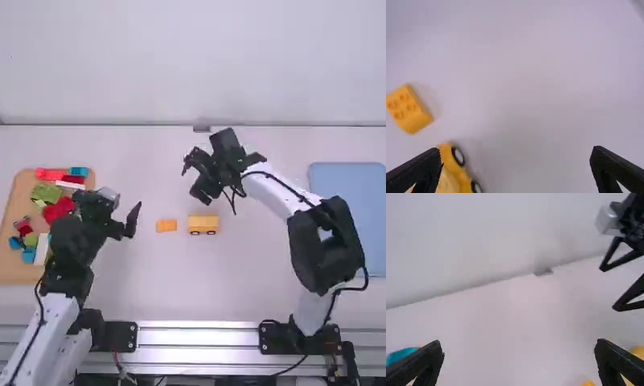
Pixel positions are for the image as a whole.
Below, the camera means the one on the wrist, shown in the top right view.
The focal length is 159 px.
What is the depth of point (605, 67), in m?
0.242
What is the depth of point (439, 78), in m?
0.220
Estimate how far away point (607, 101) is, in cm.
23.3
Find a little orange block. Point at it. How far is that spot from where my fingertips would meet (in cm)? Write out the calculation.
Where the fingertips would meet: at (516, 156), depth ≈ 9.5 cm
Little orange block: at (410, 110), depth ≈ 19.1 cm
Ahead = object depth − fingertip depth = 19.1 − 9.5 = 9.6 cm
Right of the fingertips ≈ -12.9 cm
Down from the fingertips ≈ -2.0 cm
Total distance = √(ahead² + right² + down²) = √(9.6² + (-12.9)² + (-2.0)²) = 16.2 cm
